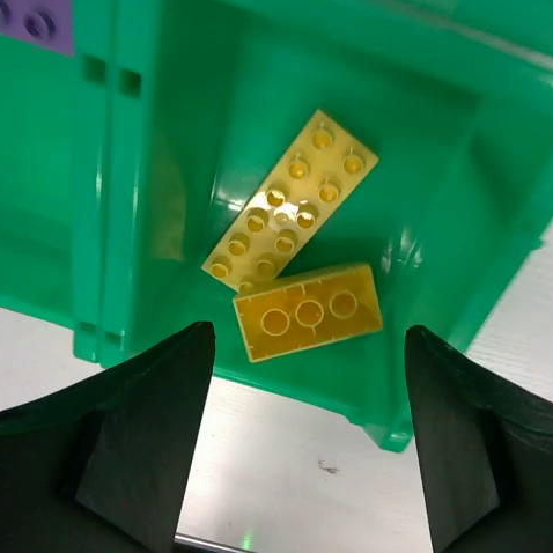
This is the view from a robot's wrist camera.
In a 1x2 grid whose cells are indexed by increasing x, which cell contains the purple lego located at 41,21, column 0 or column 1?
column 0

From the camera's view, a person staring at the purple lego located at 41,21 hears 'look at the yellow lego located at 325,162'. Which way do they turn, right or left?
right

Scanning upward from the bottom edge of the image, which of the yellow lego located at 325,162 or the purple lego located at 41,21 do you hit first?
the yellow lego

